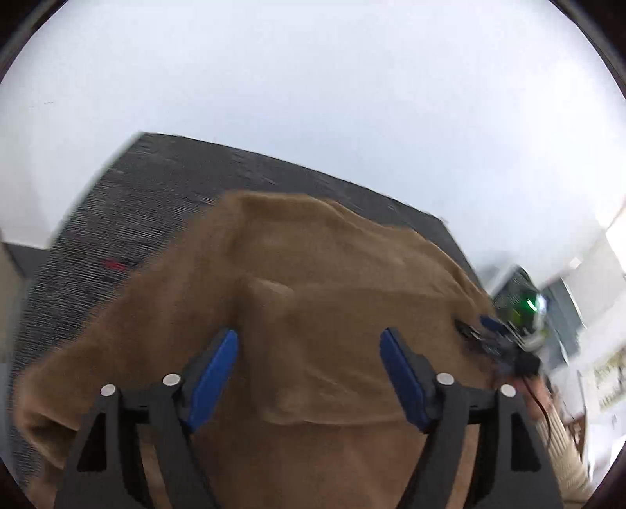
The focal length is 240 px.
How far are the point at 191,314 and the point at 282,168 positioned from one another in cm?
29.7

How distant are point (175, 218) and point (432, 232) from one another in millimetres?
521

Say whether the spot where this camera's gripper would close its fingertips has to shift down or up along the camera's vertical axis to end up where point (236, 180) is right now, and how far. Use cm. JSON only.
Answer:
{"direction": "up", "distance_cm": 15.0}

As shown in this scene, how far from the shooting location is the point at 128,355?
12.3 centimetres

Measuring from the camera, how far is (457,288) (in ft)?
1.145

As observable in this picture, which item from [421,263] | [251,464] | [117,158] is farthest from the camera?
[421,263]

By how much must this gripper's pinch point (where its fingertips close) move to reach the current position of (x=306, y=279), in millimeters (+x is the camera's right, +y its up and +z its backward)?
(-2, 21, -107)

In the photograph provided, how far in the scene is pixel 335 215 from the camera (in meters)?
0.319

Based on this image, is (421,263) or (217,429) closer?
(217,429)

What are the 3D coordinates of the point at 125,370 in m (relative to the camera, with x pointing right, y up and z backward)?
(-0.123, -0.071, -0.115)

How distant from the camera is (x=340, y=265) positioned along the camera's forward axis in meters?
0.271

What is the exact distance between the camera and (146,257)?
177 millimetres

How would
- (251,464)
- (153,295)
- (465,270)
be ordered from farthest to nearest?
(465,270) → (153,295) → (251,464)

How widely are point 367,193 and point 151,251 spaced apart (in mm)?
412

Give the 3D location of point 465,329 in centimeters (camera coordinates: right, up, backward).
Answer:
(22.1, -9.1, -28.2)

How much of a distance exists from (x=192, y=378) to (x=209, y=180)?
0.889ft

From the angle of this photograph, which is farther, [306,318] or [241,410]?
[306,318]

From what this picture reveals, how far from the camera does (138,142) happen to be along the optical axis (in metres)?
0.265

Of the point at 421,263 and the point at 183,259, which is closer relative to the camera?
the point at 183,259

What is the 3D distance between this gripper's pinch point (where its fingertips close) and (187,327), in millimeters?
95

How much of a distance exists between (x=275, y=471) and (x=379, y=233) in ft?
1.087

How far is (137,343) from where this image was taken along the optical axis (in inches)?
5.19

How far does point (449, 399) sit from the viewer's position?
59 mm

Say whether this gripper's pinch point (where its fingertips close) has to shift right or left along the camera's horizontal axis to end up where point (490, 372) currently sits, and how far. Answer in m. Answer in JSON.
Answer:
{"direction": "right", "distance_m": 0.268}

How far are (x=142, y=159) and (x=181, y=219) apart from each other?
0.138m

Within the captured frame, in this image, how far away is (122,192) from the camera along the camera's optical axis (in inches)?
7.99

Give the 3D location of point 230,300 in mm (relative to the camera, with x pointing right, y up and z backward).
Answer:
(-64, -29, -189)
